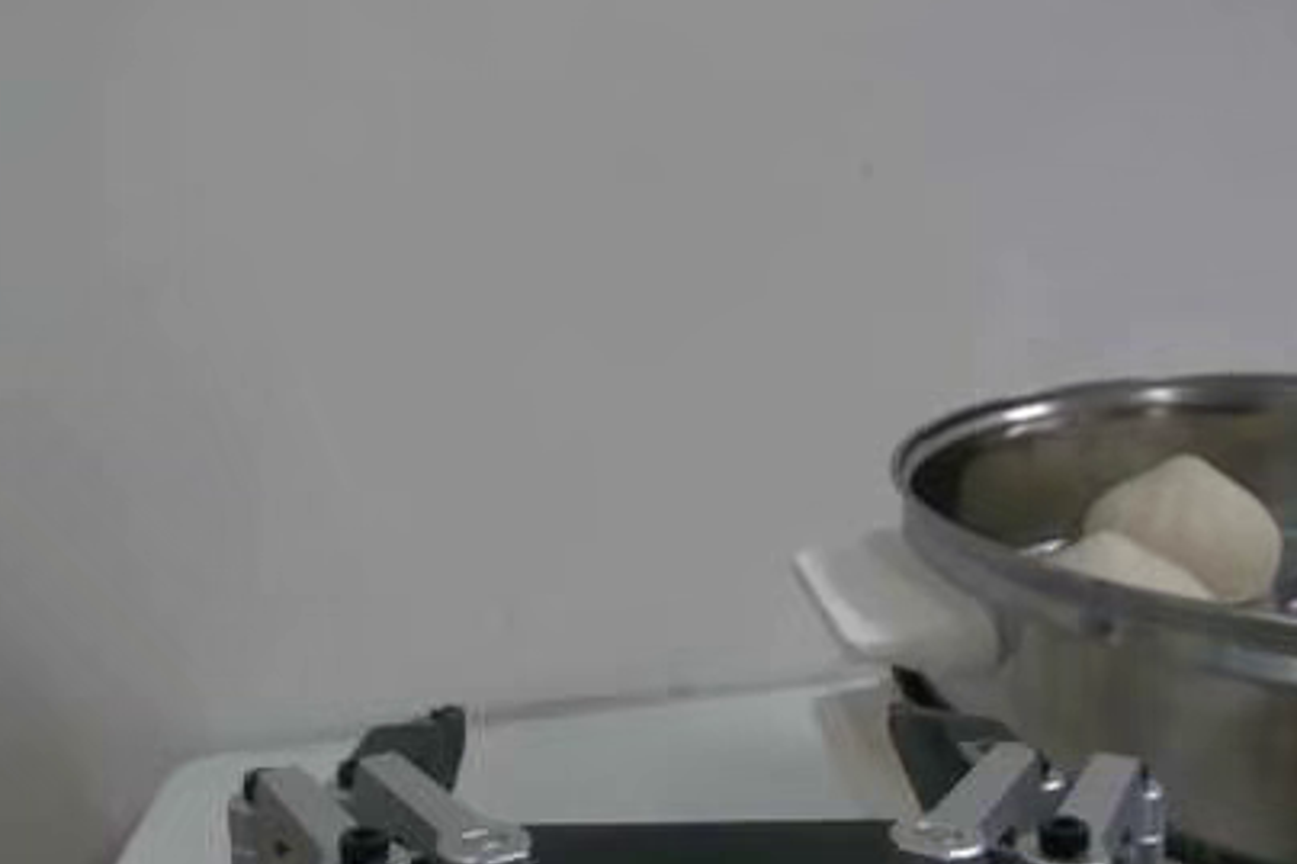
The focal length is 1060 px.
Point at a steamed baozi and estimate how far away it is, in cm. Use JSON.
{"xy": [1183, 509], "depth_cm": 42.9}
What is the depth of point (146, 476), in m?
0.640
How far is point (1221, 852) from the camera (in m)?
0.265
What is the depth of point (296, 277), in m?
0.618
